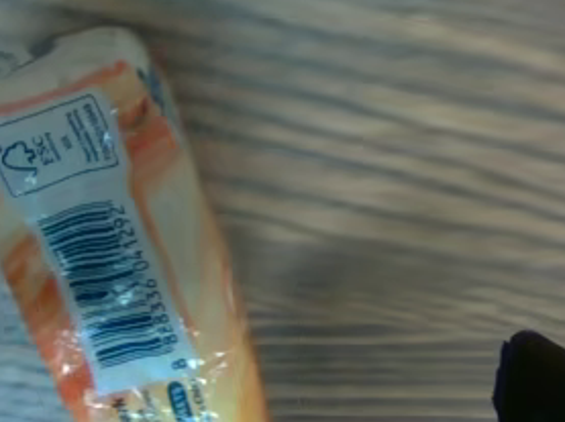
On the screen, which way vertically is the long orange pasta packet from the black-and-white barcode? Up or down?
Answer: up
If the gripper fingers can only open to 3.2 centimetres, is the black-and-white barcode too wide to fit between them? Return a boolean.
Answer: false
